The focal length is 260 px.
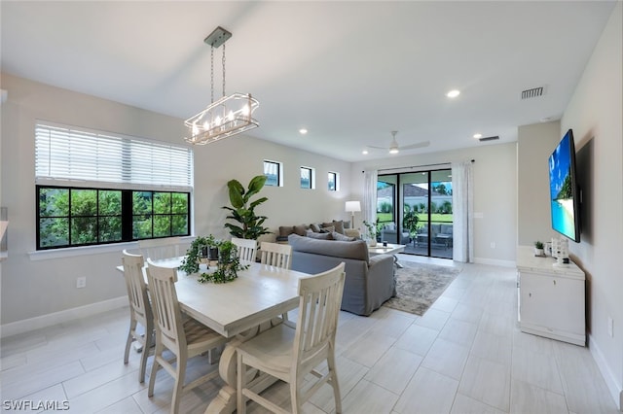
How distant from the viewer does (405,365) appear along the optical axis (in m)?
2.23

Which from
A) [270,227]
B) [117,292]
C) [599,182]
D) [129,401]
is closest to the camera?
[129,401]

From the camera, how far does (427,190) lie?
22.6 feet

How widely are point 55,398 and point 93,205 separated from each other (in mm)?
2291

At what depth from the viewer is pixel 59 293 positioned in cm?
307

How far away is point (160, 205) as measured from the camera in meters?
3.96

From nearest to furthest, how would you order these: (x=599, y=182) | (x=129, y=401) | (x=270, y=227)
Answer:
(x=129, y=401) < (x=599, y=182) < (x=270, y=227)

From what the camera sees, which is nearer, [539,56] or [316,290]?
[316,290]

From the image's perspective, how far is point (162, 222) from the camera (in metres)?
3.98

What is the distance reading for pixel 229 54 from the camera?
7.96 ft

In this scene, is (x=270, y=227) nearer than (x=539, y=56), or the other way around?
(x=539, y=56)

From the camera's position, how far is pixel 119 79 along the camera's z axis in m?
2.87

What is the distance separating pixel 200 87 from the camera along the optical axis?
3.12 meters

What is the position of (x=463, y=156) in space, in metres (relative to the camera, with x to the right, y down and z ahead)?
(3.69, -1.22, 6.25)

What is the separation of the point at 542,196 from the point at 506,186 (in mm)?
1737

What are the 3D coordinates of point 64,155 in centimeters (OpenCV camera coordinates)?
(-298, -62, 312)

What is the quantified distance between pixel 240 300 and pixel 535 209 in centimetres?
481

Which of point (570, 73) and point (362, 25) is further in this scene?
point (570, 73)

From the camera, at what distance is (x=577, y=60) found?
2510 mm

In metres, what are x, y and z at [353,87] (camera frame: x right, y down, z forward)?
(0.51, -1.44, 3.10)

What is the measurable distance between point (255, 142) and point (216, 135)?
10.0 feet

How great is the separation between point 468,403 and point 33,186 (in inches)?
184

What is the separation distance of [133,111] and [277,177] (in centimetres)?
296
